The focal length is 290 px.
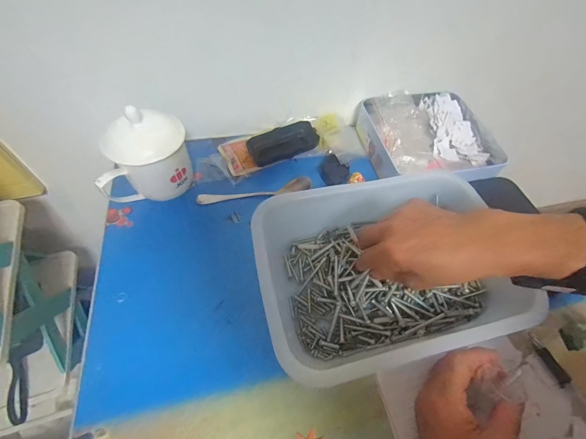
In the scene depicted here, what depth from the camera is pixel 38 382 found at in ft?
1.57

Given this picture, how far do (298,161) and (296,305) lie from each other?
0.23 m

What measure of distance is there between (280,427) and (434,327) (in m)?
0.20

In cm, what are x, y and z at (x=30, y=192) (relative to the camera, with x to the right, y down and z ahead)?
(-42.7, -4.4, 50.7)

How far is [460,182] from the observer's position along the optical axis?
0.38 m

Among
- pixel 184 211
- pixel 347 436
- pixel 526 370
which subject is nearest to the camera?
pixel 347 436

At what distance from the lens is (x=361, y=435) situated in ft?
0.93

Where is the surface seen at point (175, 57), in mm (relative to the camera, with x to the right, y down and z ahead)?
(-263, -366, 687)

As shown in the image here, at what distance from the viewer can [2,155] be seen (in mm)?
450

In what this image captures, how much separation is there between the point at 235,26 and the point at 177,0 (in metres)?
0.12

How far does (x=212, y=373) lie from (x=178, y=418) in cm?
4.7

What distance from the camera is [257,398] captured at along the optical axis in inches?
11.59

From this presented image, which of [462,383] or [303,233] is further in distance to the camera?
[303,233]

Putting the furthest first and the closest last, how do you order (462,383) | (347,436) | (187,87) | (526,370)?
(187,87) → (526,370) → (347,436) → (462,383)

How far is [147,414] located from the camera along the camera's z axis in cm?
29.0

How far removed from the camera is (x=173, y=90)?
0.70m

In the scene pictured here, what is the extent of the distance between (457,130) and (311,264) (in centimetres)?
35.0

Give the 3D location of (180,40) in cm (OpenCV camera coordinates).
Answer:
(-24.8, -39.6, 67.6)

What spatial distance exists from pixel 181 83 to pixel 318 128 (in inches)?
16.03

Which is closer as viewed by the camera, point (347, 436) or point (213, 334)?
point (347, 436)

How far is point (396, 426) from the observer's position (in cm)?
28.5

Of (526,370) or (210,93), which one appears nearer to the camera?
(526,370)

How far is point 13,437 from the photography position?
0.62 metres
